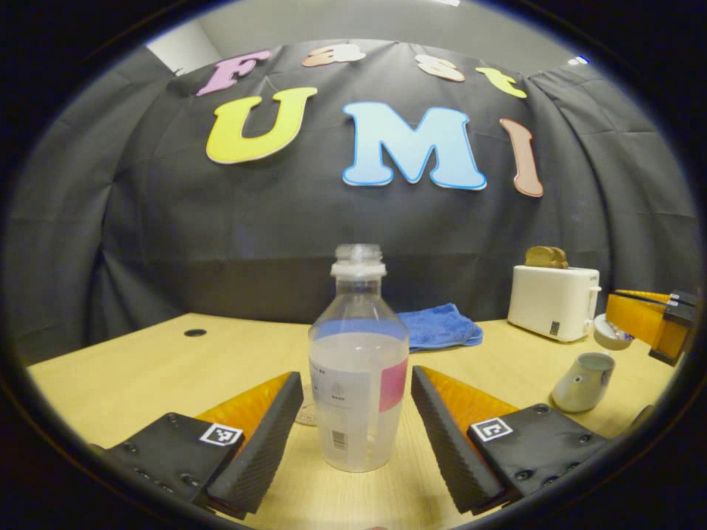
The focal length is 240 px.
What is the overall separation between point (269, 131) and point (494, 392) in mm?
834

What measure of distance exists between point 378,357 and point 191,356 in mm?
429

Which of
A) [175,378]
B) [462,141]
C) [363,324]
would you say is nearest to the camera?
[363,324]

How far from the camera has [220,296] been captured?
0.586m

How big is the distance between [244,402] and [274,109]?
79.6 centimetres

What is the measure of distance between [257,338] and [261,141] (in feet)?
1.948

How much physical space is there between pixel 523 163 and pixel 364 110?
1.743 feet

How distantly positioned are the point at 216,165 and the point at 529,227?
0.952 metres

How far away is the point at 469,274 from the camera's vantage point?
557 millimetres

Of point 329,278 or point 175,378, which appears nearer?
point 175,378

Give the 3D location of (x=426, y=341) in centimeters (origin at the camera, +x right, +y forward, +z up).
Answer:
(14.2, 41.6, -16.6)

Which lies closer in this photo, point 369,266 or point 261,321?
point 369,266

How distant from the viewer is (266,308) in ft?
1.912

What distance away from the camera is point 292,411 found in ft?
0.352

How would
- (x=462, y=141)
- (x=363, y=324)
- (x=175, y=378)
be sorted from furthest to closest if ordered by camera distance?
(x=462, y=141), (x=175, y=378), (x=363, y=324)

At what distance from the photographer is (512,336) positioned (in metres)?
0.436

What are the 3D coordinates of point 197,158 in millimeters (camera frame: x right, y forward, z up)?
(-499, 558, 390)

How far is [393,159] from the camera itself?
532mm

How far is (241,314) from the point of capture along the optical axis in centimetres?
58.9

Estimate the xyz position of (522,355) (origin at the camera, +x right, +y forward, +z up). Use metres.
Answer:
(0.323, 0.331, -0.193)

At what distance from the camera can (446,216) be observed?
54.4 centimetres

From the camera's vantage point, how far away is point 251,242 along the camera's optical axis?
1.846 feet

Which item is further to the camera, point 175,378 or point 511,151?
point 511,151
